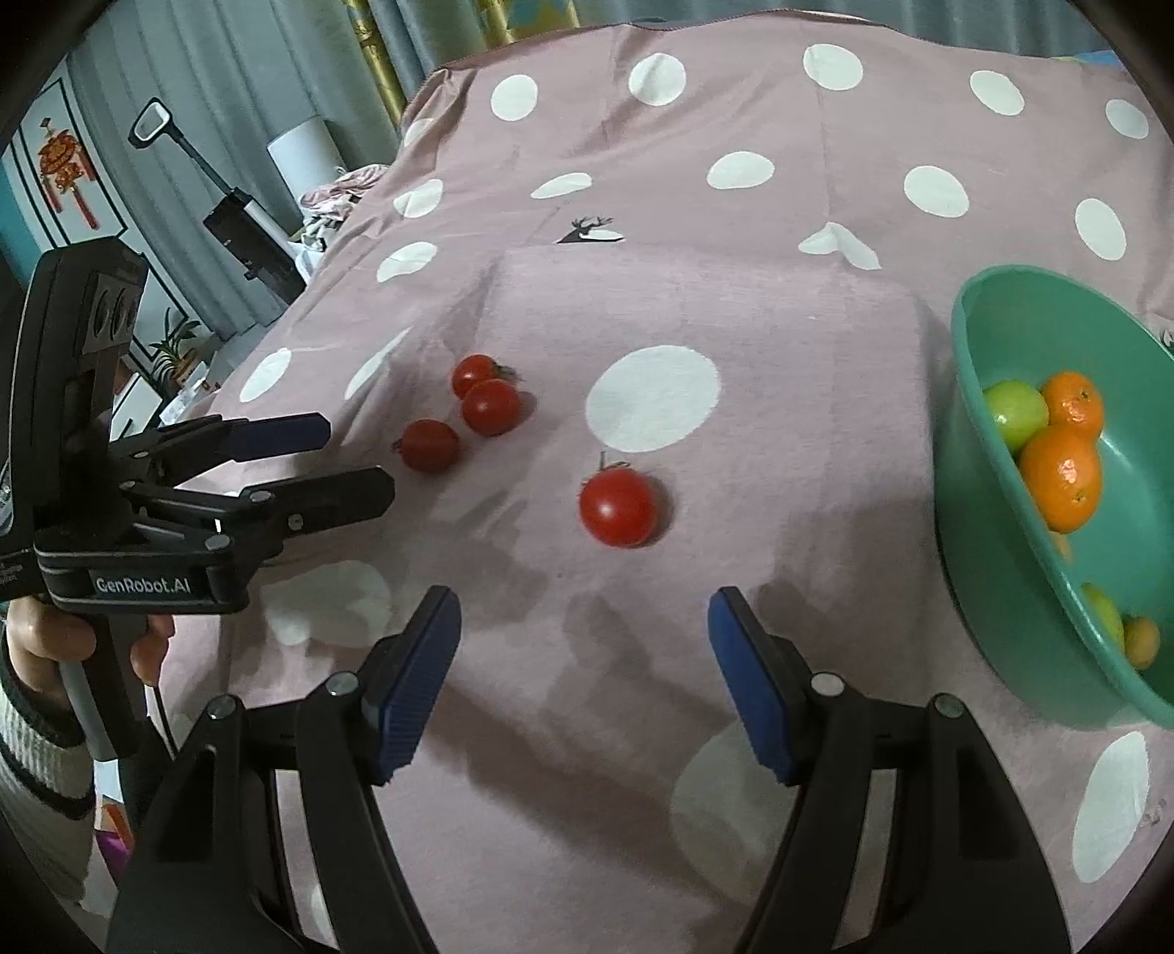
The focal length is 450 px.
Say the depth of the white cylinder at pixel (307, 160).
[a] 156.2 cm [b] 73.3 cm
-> [b]
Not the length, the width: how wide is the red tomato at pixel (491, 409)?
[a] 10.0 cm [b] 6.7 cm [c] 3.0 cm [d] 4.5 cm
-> [c]
